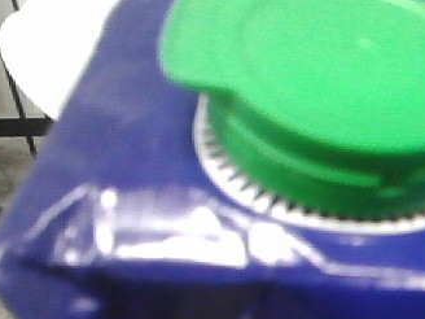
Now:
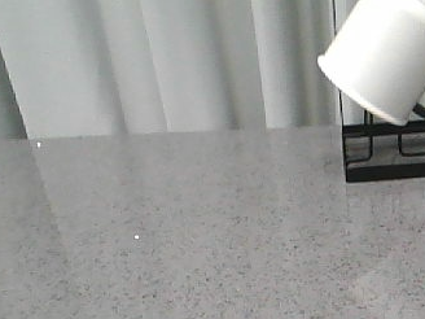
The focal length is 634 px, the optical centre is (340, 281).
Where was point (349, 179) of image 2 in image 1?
out of view
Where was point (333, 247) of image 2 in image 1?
out of view
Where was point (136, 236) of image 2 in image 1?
out of view
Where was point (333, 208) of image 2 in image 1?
out of view
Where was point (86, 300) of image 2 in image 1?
out of view
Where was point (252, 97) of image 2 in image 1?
out of view
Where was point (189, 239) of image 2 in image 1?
out of view
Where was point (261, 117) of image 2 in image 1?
out of view
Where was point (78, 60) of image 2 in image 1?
out of view
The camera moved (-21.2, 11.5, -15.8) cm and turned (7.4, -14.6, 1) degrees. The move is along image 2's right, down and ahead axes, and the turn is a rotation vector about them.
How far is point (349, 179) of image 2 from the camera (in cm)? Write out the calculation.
In image 1: out of view, so can't triangulate
Depth by eye ~ 58.8 cm
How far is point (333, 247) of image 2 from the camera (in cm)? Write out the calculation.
In image 1: out of view, so can't triangulate
Depth by eye ~ 48.1 cm
